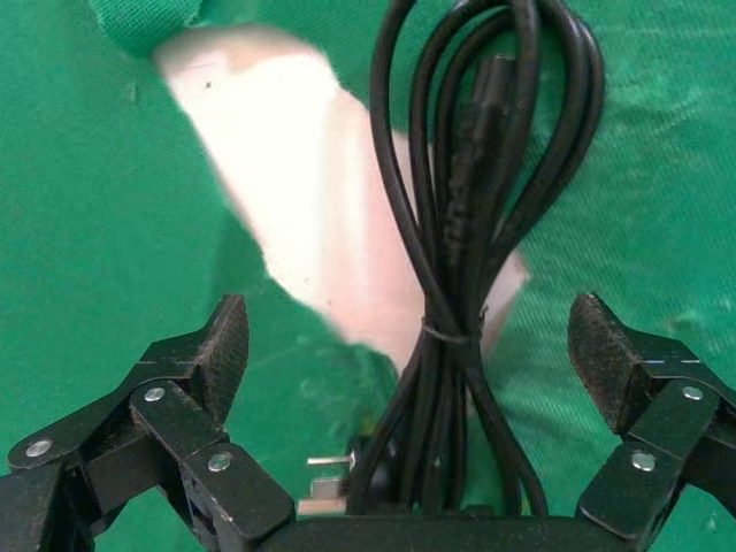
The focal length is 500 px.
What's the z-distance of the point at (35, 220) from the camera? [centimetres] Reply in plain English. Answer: In camera coordinates, the point at (35, 220) has a depth of 24.9 cm.
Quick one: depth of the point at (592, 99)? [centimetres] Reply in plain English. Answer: The point at (592, 99) has a depth from the camera of 15.9 cm.
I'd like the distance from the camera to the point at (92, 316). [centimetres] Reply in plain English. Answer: From the lens, the point at (92, 316) is about 25.8 cm away.
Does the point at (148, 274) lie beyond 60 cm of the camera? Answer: no
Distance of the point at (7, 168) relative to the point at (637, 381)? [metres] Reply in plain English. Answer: The straight-line distance between the point at (637, 381) and the point at (7, 168) is 0.281 m.
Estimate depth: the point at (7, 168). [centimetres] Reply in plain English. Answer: The point at (7, 168) is at a depth of 24.4 cm.
